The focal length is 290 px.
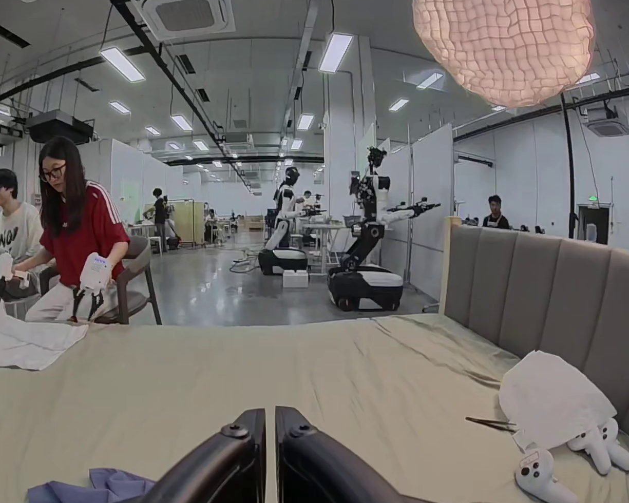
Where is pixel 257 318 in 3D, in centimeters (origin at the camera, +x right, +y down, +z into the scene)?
(-48.5, 57.7, 241.7)

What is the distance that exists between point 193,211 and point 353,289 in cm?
527.4

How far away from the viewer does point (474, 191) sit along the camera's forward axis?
296.24 inches

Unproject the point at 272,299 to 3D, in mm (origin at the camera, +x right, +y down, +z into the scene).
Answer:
(-428, 495, 2966)

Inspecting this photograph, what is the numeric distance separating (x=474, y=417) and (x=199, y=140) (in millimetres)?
8081

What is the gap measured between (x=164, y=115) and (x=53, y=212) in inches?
268.99

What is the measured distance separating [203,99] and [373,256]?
5.932 m

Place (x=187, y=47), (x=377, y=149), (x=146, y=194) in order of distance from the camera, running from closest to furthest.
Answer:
(x=377, y=149), (x=187, y=47), (x=146, y=194)

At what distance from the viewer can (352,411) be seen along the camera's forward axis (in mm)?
502

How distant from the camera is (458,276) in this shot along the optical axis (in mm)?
986

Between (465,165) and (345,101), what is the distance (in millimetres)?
4279

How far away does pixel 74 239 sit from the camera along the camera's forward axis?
100.0 cm

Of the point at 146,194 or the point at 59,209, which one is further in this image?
the point at 146,194

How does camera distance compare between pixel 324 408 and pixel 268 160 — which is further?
pixel 268 160

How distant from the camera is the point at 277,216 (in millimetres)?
4110

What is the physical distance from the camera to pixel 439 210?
8.935 feet

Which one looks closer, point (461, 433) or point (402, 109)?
point (461, 433)

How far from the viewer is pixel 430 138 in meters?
2.803

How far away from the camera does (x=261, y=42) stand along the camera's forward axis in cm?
537.5

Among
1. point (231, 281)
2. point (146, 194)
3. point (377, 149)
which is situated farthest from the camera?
point (146, 194)

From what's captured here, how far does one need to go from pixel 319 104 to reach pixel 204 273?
4839 mm

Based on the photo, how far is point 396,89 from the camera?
254.00 inches

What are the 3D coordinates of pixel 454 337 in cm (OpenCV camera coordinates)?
(44.5, 25.4, 82.6)
